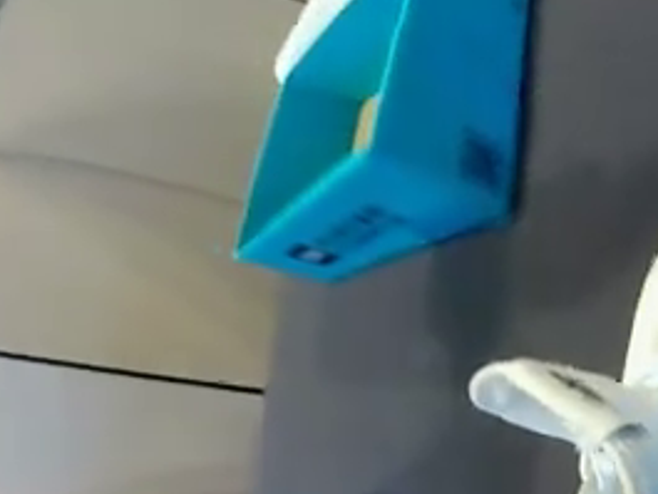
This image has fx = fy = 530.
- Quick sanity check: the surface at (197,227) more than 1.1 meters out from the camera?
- yes
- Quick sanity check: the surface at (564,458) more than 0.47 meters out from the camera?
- no
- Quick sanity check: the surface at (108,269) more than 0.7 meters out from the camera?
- yes
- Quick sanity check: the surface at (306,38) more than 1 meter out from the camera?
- yes
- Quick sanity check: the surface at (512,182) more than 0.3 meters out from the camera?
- yes
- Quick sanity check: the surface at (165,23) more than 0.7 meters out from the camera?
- yes
